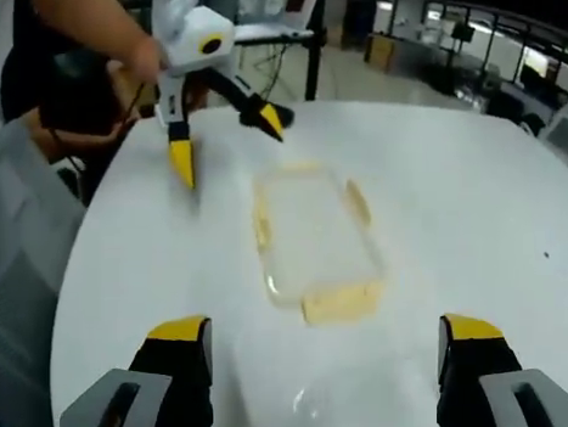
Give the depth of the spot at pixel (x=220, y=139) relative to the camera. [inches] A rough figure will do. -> 16
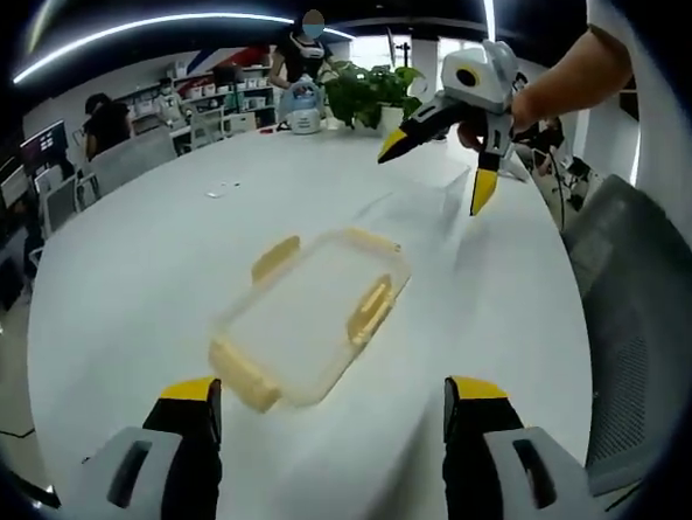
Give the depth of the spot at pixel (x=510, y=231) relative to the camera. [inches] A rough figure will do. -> 12
